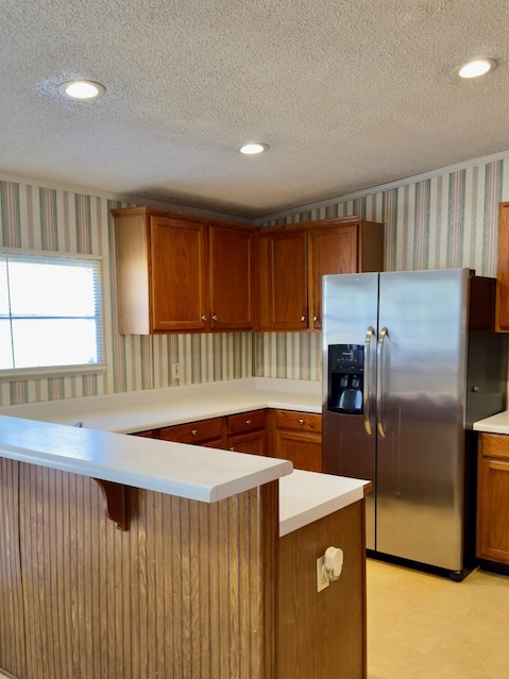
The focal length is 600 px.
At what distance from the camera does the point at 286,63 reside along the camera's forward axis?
234 cm

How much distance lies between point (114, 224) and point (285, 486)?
2.70 metres

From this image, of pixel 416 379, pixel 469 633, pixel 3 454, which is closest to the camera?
pixel 3 454

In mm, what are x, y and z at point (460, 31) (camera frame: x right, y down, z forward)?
(720, -1069, 2145)

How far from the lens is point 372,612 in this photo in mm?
2883

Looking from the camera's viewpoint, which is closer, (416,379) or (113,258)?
(416,379)

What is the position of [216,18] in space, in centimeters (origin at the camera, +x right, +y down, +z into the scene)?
(-12, -103, 201)

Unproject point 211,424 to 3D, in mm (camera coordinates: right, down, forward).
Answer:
(-279, 563, 3907)

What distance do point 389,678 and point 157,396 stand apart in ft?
8.57

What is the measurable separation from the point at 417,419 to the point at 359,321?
0.68 metres

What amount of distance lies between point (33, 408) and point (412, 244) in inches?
107

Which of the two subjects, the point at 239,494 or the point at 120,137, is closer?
the point at 239,494

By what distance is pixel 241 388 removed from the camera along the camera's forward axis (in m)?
5.10

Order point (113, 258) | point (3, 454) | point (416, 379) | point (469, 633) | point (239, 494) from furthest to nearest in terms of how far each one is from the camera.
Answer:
point (113, 258)
point (416, 379)
point (469, 633)
point (3, 454)
point (239, 494)

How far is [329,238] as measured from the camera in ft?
14.1

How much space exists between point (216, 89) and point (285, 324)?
2.28 meters

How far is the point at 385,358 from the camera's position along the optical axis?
3.46 m

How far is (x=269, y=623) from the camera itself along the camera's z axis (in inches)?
62.2

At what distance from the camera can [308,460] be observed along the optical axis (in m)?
4.13

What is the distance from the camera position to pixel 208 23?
2.04 meters

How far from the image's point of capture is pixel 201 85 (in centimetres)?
251

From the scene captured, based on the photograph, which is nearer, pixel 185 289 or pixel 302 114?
pixel 302 114

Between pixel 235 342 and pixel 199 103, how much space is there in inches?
103
